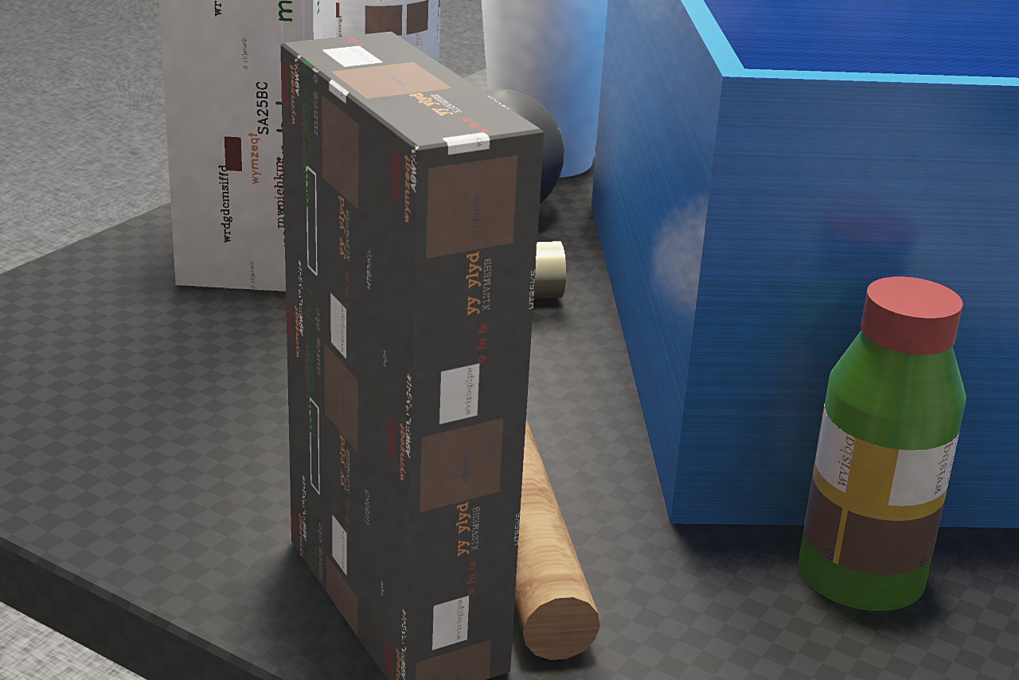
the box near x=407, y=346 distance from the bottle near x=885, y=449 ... 17.2 centimeters.
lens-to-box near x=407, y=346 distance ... 40.7 centimeters.
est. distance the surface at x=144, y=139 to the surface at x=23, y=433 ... 276.1 centimeters.
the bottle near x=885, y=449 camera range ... 48.7 centimeters.
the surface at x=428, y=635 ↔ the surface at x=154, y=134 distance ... 297.0 centimeters.
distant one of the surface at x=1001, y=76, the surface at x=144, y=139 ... The surface at x=144, y=139.
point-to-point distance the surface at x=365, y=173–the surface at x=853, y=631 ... 23.0 centimeters.
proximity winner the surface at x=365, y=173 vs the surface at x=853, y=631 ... The surface at x=365, y=173.
